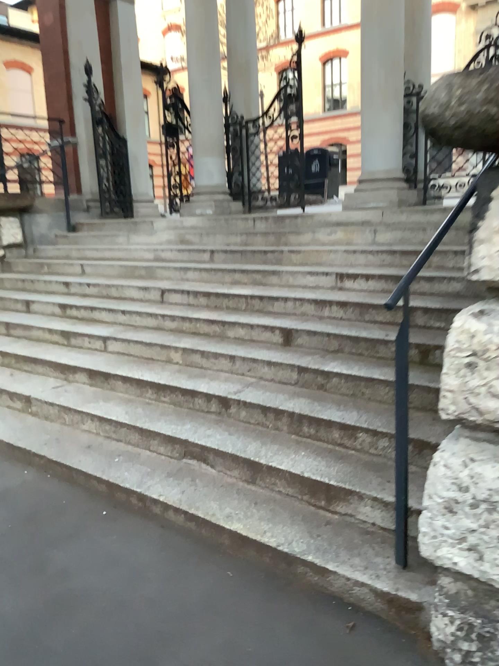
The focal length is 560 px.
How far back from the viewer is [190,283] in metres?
4.66

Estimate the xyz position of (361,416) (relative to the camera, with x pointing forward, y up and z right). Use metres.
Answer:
(2.76, -0.45, 0.56)

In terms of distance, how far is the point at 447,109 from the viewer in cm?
143

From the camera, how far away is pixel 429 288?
3.63 meters

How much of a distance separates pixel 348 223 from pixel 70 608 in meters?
3.84

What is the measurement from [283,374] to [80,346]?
1842 mm

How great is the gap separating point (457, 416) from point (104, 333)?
3257 millimetres

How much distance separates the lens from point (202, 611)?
2.02 m

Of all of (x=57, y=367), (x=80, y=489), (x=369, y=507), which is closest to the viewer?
(x=369, y=507)

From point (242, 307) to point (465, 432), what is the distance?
2545mm

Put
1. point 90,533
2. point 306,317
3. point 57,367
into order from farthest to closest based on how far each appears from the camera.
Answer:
point 57,367 > point 306,317 > point 90,533

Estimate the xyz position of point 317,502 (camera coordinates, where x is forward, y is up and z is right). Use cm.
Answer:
(245, -78, 30)

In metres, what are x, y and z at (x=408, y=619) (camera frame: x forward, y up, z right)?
(1.89, -1.00, 0.54)

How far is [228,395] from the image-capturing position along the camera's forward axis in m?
3.21

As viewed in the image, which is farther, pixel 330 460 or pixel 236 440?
pixel 236 440

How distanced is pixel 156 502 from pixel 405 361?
1.33 meters

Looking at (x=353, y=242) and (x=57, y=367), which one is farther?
(x=353, y=242)

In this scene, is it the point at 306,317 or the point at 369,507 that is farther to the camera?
the point at 306,317

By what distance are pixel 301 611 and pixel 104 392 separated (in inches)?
81.7

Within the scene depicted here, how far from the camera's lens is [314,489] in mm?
2518

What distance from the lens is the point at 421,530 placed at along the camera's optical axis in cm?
174

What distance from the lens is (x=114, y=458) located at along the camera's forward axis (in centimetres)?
305

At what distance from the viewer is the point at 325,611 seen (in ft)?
6.66
